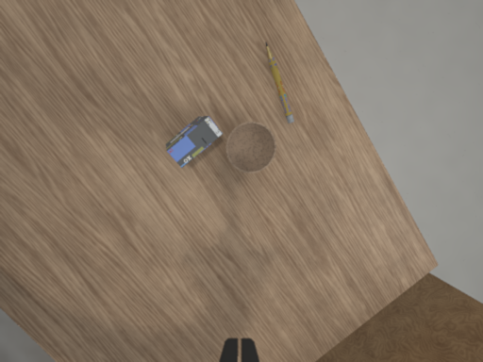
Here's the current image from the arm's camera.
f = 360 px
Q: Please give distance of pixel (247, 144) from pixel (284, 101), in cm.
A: 9.4
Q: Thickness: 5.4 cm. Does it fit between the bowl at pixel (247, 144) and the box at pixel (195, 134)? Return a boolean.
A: false
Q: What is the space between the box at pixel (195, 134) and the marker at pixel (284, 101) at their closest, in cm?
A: 12.8
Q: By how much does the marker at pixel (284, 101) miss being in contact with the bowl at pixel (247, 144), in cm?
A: 4.5
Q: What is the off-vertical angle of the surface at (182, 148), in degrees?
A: 90
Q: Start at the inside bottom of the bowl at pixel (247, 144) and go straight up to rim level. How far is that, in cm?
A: 2.4
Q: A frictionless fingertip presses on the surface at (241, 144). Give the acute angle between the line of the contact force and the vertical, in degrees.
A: 0
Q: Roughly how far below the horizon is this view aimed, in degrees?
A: 74
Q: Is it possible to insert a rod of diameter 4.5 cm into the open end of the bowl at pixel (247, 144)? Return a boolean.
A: true
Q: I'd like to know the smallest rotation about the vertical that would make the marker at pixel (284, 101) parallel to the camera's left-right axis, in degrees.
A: 70
